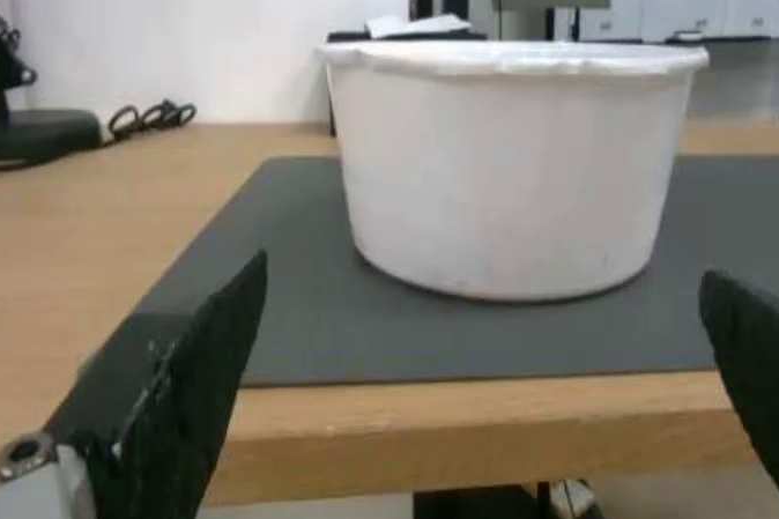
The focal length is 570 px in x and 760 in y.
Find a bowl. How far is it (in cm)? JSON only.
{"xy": [512, 163], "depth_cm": 26.8}
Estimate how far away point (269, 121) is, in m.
0.825
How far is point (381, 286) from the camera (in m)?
0.325
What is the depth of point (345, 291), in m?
0.318
